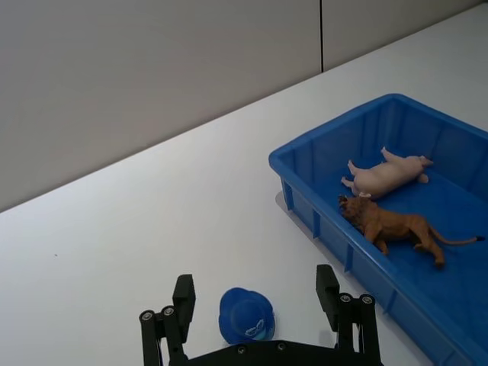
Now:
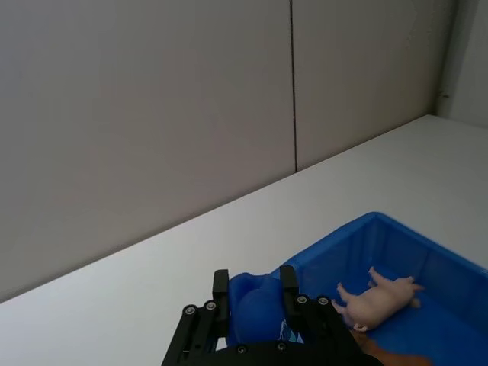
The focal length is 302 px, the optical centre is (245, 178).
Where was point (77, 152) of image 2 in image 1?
[104, 48]
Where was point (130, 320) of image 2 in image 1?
[163, 196]
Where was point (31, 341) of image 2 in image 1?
[87, 210]
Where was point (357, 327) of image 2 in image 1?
[361, 194]
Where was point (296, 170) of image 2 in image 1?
[322, 70]
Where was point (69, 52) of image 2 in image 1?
out of view
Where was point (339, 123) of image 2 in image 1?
[372, 18]
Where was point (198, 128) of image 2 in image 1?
[218, 22]
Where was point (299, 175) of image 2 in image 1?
[325, 75]
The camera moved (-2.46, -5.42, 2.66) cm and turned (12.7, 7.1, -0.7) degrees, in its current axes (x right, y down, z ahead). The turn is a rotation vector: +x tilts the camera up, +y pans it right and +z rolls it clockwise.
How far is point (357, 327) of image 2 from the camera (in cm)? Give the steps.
Match in image 1: (361, 194)
Lens distortion: small
Without the rotation = (361, 194) rotated by (-12.7, -7.1, 0.7) degrees = (322, 262)
Shift in y = 262 - 327 = -65 px
Pixels from centre = 262 - 178 = 84 px
Depth = (focal length * move down - pixels from centre * move ahead) / shift = (302 * (-5.42) - 84 * 2.66) / (-65) = (-1636.84 - 223.44) / (-65) = -1860.28 / (-65) = 28.6 cm
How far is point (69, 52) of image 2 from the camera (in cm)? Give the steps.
Match in image 1: out of view, so can't triangulate
Depth ≈ 32.0 cm
